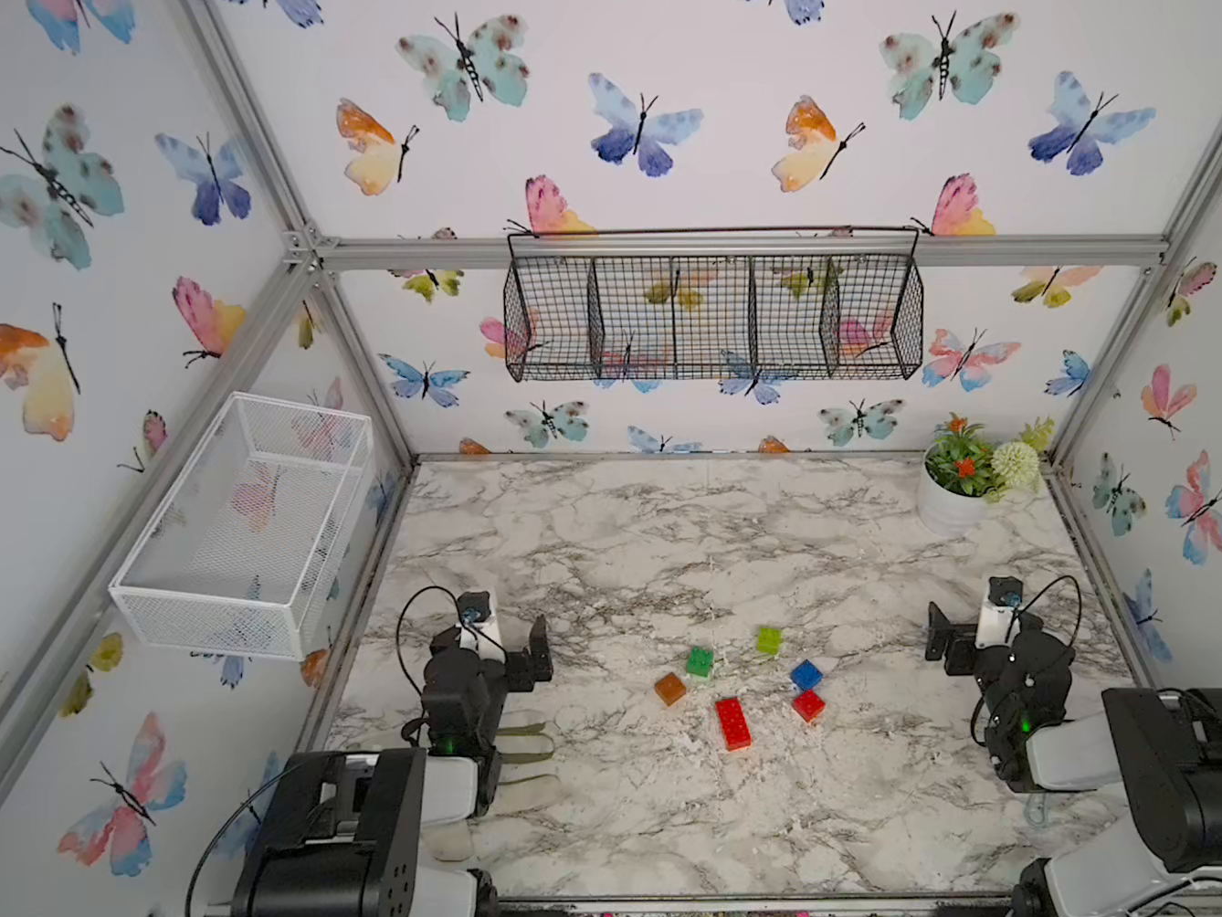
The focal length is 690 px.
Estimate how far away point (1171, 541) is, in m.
0.976
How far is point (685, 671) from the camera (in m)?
0.968
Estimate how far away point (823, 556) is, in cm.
110.2
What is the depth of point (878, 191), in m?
0.919
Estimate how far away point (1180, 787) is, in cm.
46.8
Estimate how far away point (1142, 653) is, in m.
1.040
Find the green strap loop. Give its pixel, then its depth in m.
(521, 730), 0.910 m
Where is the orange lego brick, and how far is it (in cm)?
(668, 689), 93.7 cm
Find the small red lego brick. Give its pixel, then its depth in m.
(808, 703), 0.922 m
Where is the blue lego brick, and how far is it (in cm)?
(804, 674), 95.2 cm
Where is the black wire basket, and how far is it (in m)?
(795, 299), 1.004 m
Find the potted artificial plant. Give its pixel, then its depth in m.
(962, 473), 1.004 m
